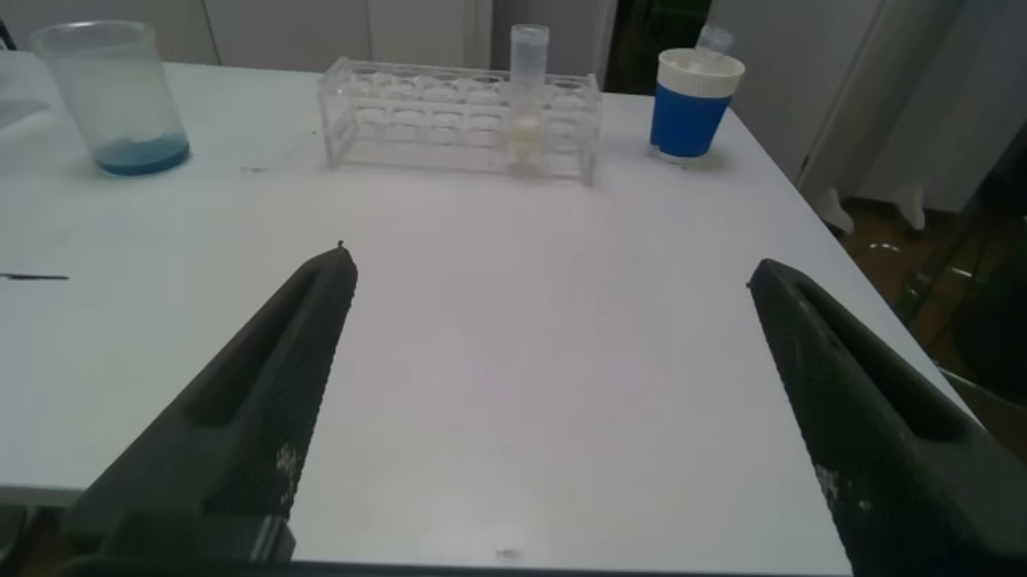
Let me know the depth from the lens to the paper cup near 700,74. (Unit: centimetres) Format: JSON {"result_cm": 45.3}
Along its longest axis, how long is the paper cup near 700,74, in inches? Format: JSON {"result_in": 3.8}
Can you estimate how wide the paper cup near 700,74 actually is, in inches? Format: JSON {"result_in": 2.5}
